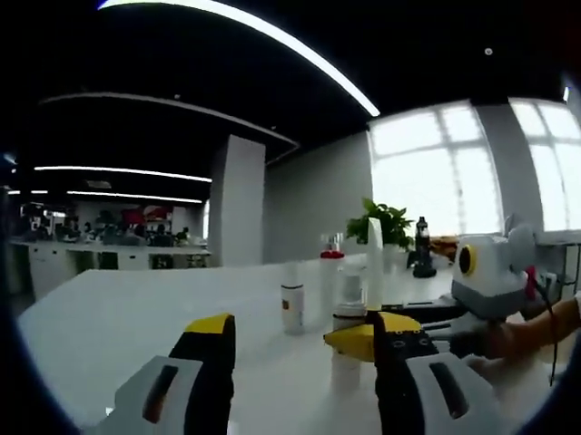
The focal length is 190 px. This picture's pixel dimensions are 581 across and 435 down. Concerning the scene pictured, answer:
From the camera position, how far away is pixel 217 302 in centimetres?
41.9

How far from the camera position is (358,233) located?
1021mm

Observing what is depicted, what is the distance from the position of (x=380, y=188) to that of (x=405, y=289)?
2.048 meters

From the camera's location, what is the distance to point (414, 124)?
1.909 metres

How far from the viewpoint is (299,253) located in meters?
3.294

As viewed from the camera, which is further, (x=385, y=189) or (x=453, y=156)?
(x=385, y=189)

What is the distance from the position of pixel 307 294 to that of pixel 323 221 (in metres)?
2.453

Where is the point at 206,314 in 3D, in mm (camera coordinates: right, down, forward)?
(-188, 175, 331)

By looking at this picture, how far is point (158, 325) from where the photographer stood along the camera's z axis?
9.33 inches

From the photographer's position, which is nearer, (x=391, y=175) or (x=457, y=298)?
(x=457, y=298)

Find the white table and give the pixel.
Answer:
[109, 317]

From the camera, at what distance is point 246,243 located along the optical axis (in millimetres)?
2751

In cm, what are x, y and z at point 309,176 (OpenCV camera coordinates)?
(16.9, -89.9, 321.5)

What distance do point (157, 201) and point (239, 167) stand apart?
299.1cm

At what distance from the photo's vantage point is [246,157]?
281.2 centimetres

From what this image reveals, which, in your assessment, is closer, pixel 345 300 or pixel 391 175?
pixel 345 300

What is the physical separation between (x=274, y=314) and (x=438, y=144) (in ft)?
8.184

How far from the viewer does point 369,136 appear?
2.390 metres
